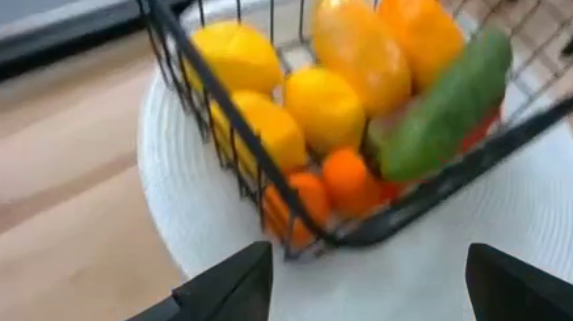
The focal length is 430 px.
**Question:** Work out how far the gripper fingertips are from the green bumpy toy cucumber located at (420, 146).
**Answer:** approx. 157 mm

